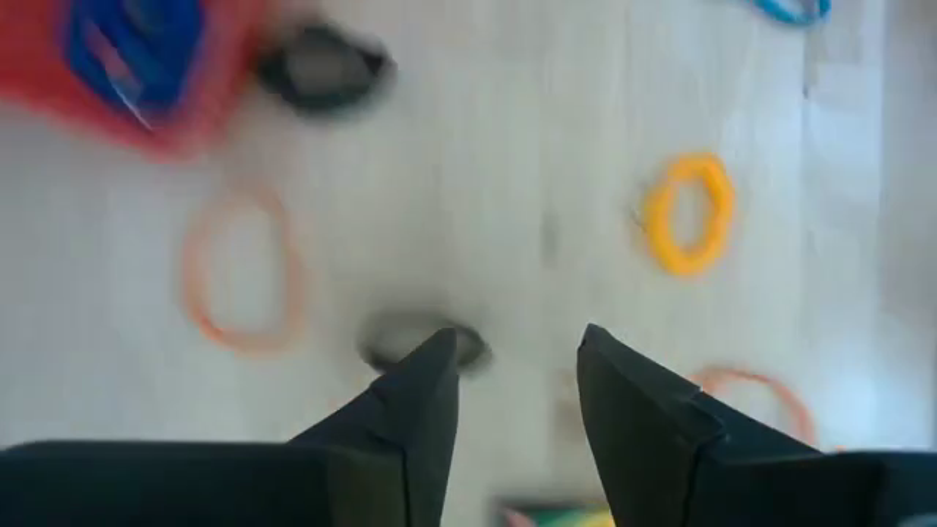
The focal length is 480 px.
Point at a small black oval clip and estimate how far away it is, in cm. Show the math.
Pixel: (324, 70)
Opposite edges: (296, 109), (346, 37)
Apparent span = √((346 − 296)² + (109 − 37)²) = 88 px
Physical span ≈ 3.5 cm
Distance from the camera = focal length × physical span ÷ apparent span = 480 × 3.5 ÷ 88 = 19.1 cm
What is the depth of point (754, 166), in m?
0.238
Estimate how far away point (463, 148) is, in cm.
21.5
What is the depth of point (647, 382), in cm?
7.7
